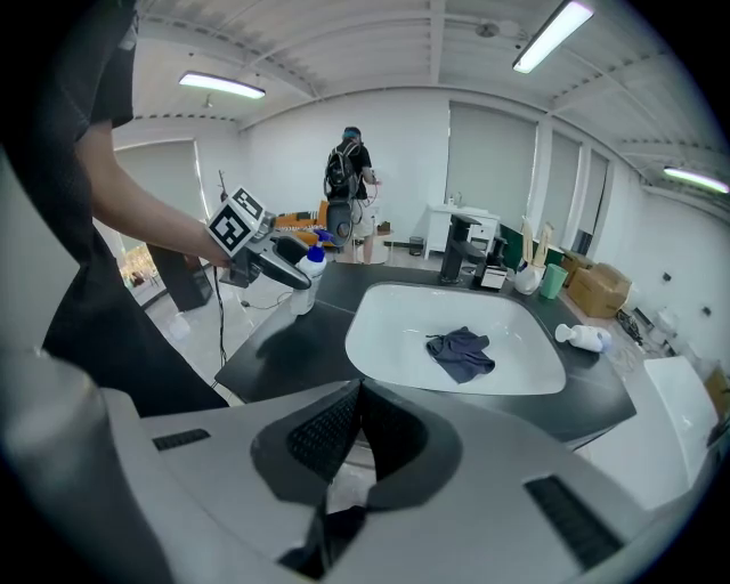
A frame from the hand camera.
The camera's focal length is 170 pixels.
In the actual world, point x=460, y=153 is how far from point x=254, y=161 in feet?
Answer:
12.8 feet
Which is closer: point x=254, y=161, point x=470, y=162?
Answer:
point x=470, y=162
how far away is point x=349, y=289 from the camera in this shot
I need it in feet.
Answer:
1.5 feet
